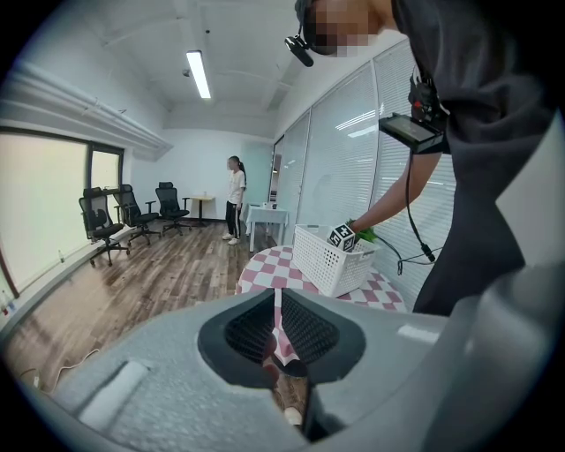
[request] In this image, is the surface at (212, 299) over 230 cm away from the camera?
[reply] Nope
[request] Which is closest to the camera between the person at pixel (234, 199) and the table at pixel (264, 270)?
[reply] The table
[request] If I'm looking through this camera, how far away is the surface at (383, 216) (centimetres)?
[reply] Roughly 38 cm
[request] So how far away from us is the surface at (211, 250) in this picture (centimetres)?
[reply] Roughly 211 cm
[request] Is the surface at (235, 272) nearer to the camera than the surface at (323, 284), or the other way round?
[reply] The surface at (323, 284)
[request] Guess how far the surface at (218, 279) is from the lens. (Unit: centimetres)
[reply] Roughly 146 cm
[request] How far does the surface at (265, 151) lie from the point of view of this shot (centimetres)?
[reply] Roughly 344 cm
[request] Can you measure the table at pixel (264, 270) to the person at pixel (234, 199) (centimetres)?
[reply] Roughly 211 cm
